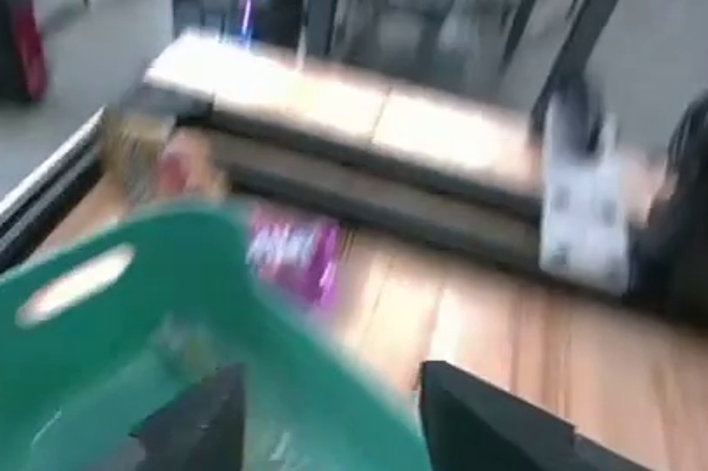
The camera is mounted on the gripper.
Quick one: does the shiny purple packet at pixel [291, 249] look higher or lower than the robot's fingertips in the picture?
Higher.
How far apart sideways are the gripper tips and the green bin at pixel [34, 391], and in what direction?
12 cm left.
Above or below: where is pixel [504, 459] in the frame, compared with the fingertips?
Below.
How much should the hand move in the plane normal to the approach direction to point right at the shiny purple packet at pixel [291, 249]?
1 cm left; 4 cm down.
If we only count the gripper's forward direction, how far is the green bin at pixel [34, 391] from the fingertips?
12 cm.
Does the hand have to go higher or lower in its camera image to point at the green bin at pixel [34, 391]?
Down.
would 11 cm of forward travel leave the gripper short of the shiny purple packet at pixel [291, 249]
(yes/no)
Yes.
